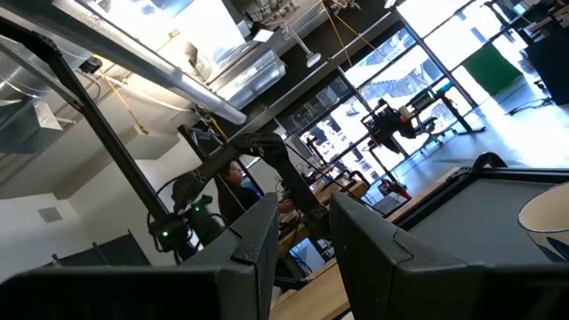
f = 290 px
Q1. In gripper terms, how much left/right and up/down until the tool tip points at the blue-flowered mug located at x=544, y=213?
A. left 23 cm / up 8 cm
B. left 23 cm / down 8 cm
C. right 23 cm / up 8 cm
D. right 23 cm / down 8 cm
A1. D.

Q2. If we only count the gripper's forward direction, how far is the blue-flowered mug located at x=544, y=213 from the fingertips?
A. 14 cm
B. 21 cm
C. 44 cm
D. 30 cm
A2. A.

